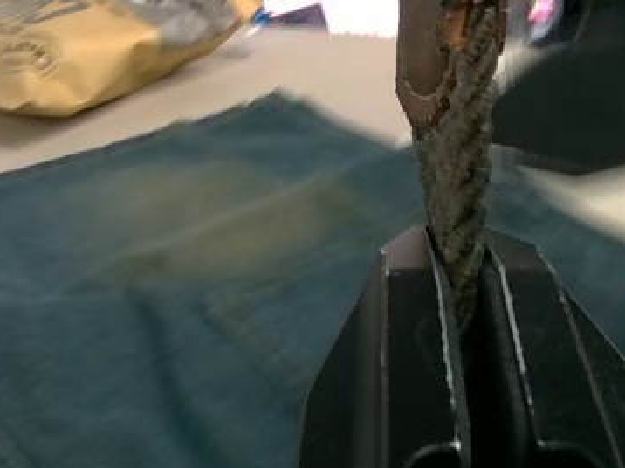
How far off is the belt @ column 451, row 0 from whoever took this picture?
0.074 m
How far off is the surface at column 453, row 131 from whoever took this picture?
0.073 m
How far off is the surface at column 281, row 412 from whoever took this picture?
0.218 m
